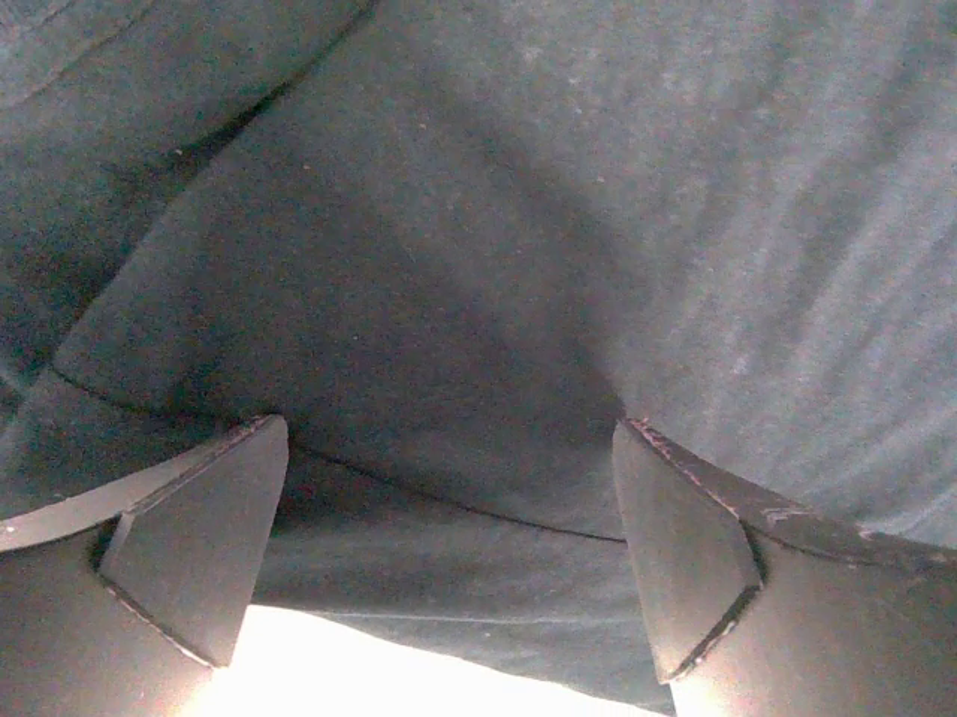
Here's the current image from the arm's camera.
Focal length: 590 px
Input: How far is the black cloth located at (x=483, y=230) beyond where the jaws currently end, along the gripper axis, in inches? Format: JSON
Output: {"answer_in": 0.7}
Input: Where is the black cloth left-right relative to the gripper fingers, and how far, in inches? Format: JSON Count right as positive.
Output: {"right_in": 0.3}
